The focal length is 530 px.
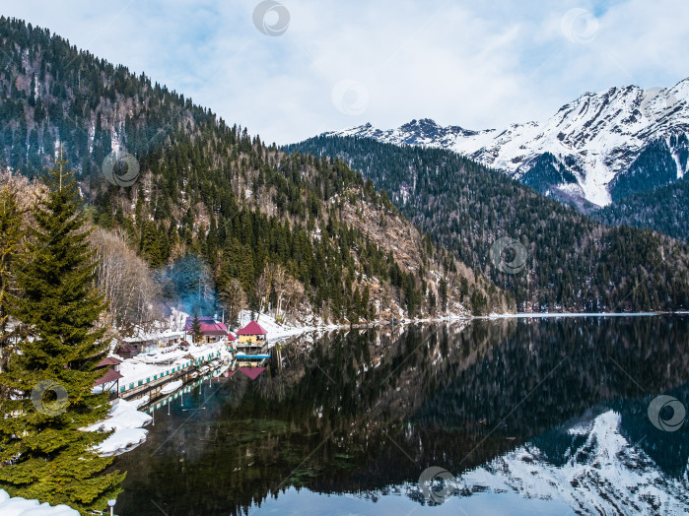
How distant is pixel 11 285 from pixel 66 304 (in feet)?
28.7

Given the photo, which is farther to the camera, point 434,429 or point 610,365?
point 610,365

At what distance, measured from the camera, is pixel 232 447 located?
119ft

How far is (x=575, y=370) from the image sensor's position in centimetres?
7336

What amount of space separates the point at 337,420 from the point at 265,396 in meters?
11.9

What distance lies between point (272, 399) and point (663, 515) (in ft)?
113

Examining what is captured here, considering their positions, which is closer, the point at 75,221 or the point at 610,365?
the point at 75,221

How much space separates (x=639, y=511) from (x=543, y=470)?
22.3ft

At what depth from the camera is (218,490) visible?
28.1 m

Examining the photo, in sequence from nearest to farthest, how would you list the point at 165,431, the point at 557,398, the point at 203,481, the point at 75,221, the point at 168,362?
the point at 75,221
the point at 203,481
the point at 165,431
the point at 557,398
the point at 168,362

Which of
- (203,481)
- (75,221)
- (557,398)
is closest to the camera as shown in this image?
(75,221)

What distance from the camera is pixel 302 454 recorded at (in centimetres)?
3532

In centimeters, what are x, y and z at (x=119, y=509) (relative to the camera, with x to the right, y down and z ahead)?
(-1085, 1216, 2500)

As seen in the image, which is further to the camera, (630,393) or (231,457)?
(630,393)

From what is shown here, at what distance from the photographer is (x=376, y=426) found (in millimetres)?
43187

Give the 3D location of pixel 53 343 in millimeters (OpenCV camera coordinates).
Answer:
(-11351, 3335, 20265)

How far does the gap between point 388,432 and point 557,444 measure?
13.0m

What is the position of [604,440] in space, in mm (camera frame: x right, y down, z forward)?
(20547, 14465, 41691)

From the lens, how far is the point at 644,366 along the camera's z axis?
76.2 metres

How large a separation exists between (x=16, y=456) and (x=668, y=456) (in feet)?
133

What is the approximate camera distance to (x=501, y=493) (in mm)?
30461

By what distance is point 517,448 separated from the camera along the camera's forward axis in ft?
129

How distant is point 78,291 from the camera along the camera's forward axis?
21.2 meters
